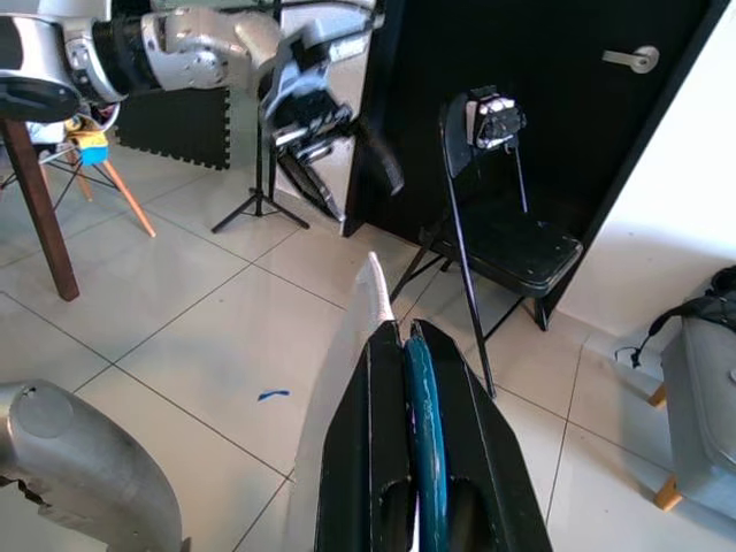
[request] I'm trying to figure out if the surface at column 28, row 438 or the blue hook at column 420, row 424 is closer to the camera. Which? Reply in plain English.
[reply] The blue hook at column 420, row 424 is the nearer one.
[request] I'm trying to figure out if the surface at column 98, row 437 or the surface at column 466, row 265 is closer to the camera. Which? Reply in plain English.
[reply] The surface at column 98, row 437 is the nearer one.
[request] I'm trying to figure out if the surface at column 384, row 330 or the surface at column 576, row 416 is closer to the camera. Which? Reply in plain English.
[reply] The surface at column 384, row 330 is the nearer one.
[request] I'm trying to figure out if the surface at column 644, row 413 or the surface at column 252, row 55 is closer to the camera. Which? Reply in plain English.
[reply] The surface at column 252, row 55 is the nearer one.
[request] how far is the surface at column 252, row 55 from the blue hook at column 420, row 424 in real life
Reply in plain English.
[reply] Close to 36.6 cm.
